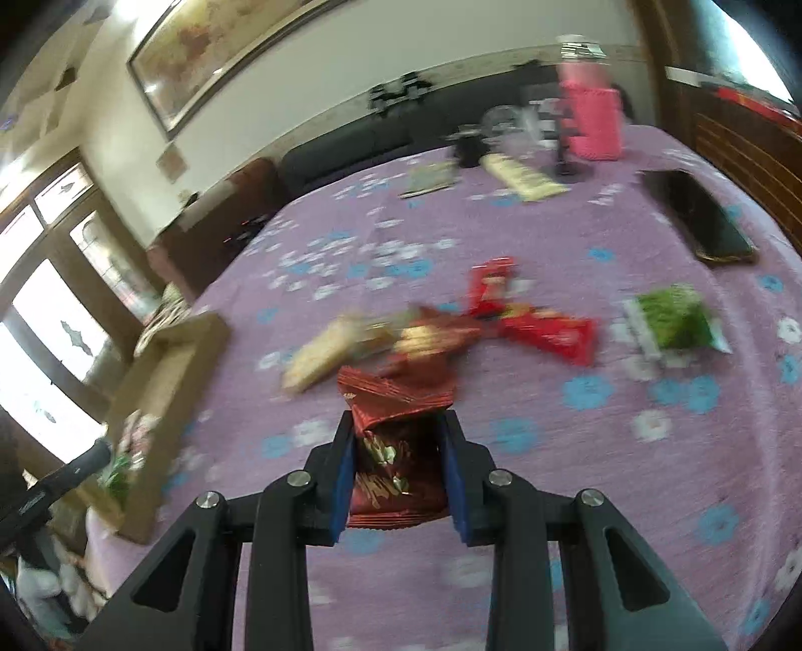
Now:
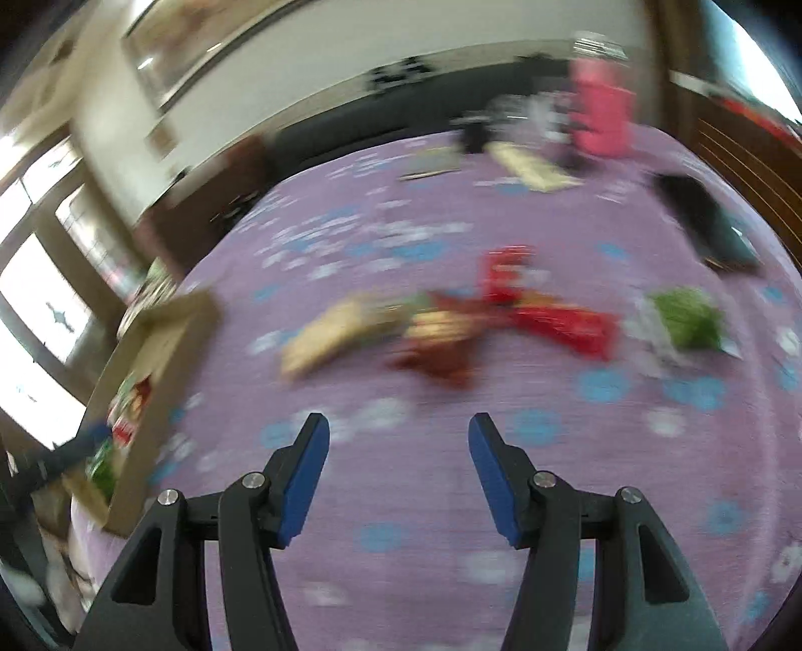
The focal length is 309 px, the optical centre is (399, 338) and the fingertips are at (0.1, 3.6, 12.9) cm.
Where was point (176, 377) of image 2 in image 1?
[187, 395]
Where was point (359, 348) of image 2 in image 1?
[352, 364]
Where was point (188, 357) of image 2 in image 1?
[198, 376]
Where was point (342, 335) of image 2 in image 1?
[336, 352]
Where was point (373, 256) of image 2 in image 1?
[369, 275]
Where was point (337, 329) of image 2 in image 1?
[332, 347]
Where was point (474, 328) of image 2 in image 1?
[458, 340]
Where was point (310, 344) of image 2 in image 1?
[308, 361]
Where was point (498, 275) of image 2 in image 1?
[485, 287]
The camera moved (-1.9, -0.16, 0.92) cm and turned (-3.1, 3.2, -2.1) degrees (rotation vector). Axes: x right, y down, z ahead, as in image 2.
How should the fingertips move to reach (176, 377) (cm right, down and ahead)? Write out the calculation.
Same point in image 1: (187, 395)
Lens distortion: noticeable, but triangulation still works here
Without the rotation = (187, 395) rotated by (3.1, -3.2, 2.1) degrees = (161, 372)
Parallax in x = 161 - 176 = -15 px
Pixels from centre = 161 - 399 = -238 px
Depth = (focal length · move right - pixels from centre · move ahead) / parallax = (309 · (-1.9) - (-238) · 0.92) / (-15) = (-587.1 - (-218.96)) / (-15) = -368.14 / (-15) = 24.5 cm
Right of the camera ≈ -22.1 cm
Down from the camera ≈ 3.9 cm
Offset = (right, down, depth) - fingertips = (-22.1, 3.9, 24.5) - (0.1, 3.6, 12.9) = (-22.2, 0.3, 11.6) cm
Between the fingers? no
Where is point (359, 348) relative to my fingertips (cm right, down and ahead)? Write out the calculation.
Same point in image 1: (352, 364)
Lens distortion: small
Without the rotation = (352, 364) rotated by (3.1, -3.2, 2.1) degrees = (334, 345)
Parallax in x = 334 - 359 = -25 px
Pixels from centre = 334 - 399 = -65 px
Depth = (focal length · move right - pixels from centre · move ahead) / parallax = (309 · (-1.9) - (-65) · 0.92) / (-25) = (-587.1 - (-59.8)) / (-25) = -527.3 / (-25) = 21.1 cm
Right of the camera = (x - centre x) · depth / focal length = (359 - 399) · 21.1 / 309 = -2.7 cm
Down from the camera = (y - centre y) · depth / focal length = (348 - 338) · 21.1 / 309 = 0.7 cm
Offset = (right, down, depth) - fingertips = (-2.7, 0.7, 21.1) - (0.1, 3.6, 12.9) = (-2.8, -2.9, 8.2) cm
Between the fingers? no
